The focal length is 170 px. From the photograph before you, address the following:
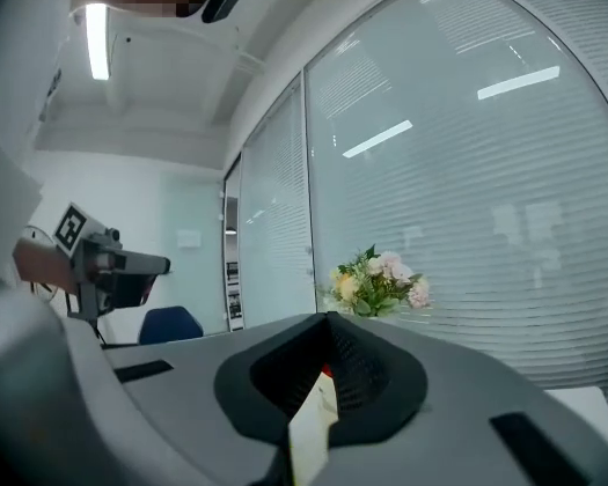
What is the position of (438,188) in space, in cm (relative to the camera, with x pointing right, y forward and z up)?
(35.8, 37.3, 14.3)

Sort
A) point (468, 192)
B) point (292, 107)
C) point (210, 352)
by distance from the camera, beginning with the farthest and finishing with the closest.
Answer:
point (292, 107) > point (468, 192) > point (210, 352)

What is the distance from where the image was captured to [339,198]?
661 mm

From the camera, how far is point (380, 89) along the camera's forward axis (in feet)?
1.56

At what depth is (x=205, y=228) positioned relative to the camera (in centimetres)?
228.9

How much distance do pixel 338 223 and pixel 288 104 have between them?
3.259ft

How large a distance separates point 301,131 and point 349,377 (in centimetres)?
106.1

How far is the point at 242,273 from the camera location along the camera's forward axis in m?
1.59

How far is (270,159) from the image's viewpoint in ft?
3.87

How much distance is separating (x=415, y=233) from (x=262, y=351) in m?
0.50

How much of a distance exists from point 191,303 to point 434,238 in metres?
2.62

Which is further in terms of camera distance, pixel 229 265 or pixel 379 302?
pixel 229 265

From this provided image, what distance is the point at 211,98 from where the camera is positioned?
6.543ft

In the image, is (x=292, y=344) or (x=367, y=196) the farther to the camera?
(x=367, y=196)

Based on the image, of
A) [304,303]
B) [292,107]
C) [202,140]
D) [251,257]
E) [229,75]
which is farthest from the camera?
[202,140]

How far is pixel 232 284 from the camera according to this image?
2448mm

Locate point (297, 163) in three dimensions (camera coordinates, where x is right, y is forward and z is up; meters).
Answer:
(-0.045, 0.900, 0.431)

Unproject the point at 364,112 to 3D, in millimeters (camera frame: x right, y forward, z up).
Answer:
(223, 545, 505)

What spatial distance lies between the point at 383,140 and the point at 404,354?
626 mm

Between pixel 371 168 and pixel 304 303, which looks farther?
pixel 304 303

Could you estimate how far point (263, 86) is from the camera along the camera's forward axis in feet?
4.57

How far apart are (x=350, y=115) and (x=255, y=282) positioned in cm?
125.0

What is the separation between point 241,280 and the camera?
64.02 inches
